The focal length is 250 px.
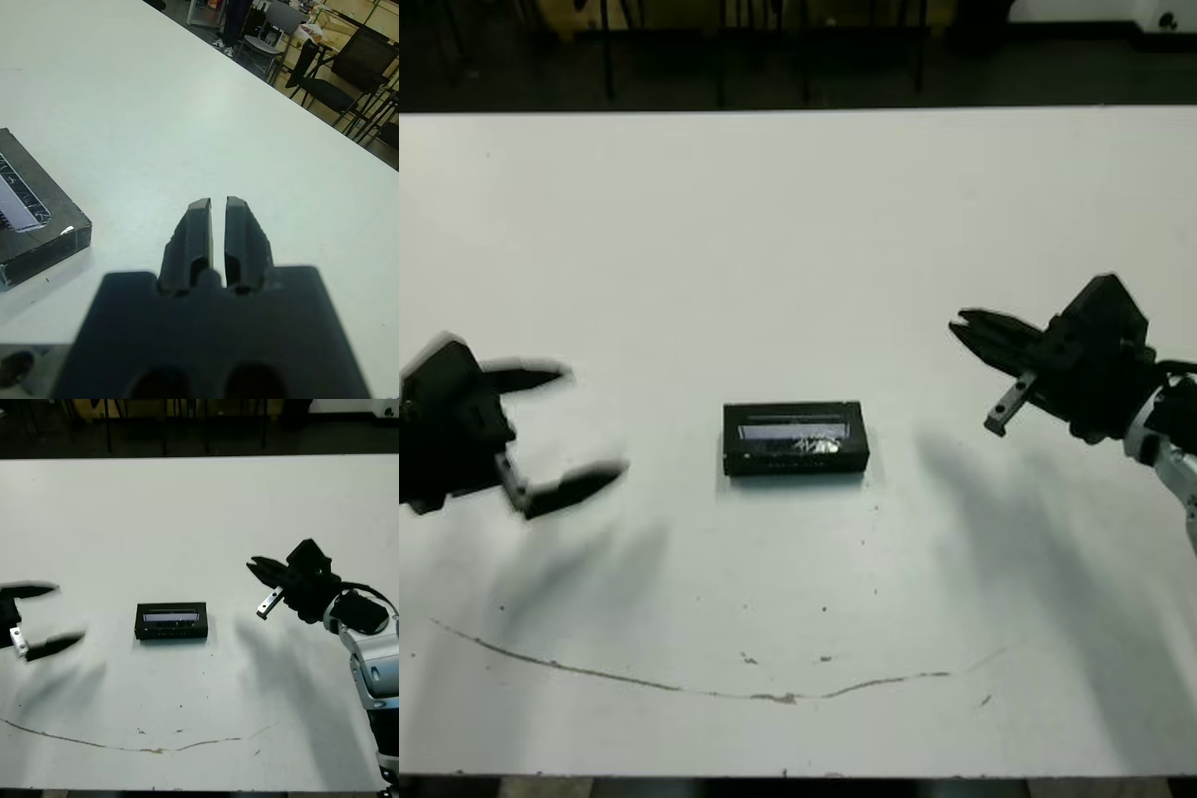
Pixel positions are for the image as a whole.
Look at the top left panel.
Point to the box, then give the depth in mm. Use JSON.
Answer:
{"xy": [13, 204], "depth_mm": 161}

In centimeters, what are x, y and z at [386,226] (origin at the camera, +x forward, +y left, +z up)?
(31.0, -25.0, -3.6)

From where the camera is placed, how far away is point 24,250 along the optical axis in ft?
0.473

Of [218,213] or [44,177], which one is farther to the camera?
[218,213]

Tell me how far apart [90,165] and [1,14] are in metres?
0.384

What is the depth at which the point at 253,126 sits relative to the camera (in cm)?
39.6

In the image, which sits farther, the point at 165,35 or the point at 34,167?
the point at 165,35

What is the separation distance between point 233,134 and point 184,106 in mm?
85

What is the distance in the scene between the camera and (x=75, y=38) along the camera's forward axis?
16.77 inches

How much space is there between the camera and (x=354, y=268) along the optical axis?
240 mm

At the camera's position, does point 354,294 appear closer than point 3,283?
No

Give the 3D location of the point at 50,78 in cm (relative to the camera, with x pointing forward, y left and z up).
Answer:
(32.0, 18.1, 14.7)

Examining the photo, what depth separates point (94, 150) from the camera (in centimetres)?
25.4

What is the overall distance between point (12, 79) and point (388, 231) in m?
0.491

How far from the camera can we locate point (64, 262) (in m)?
0.170

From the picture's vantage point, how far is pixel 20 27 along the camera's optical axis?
400mm

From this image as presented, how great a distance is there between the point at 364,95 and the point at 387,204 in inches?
81.73

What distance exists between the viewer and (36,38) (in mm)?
387
